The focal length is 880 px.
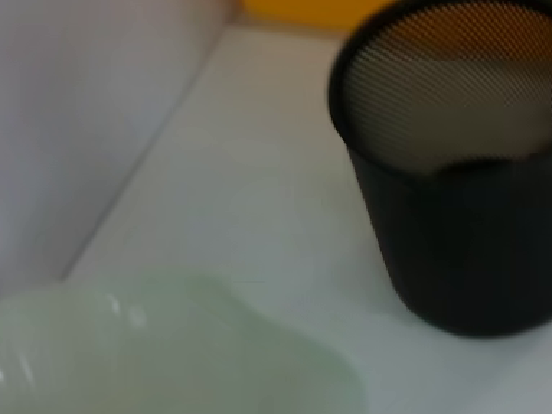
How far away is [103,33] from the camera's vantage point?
1.276ft

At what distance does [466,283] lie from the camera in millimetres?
304

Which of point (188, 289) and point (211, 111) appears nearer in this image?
point (188, 289)

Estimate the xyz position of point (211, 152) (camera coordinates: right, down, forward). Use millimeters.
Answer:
(-32, -27, 425)

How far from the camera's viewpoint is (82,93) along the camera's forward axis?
38.7 cm

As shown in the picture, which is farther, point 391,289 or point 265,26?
point 265,26

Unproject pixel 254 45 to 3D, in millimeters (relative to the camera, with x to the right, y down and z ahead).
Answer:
(-11, -85, 460)

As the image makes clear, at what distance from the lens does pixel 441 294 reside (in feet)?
1.036

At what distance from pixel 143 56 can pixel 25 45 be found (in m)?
0.076

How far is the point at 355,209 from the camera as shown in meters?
0.383

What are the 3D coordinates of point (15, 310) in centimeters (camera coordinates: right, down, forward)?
(-9.9, 3.9, 33.4)

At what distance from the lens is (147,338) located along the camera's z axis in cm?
33.3

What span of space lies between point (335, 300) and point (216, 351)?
0.202 ft

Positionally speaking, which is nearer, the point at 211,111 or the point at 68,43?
the point at 68,43

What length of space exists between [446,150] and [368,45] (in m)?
0.078

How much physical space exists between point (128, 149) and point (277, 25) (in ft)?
0.352

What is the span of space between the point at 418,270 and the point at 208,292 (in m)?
0.076

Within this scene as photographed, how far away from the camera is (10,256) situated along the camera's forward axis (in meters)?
0.374

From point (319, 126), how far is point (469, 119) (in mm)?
90

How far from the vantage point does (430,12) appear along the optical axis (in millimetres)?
301

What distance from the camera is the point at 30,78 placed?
0.358 meters

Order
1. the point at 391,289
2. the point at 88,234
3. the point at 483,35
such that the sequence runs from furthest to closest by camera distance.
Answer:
the point at 88,234 > the point at 391,289 > the point at 483,35

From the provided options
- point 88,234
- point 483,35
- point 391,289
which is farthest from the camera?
point 88,234
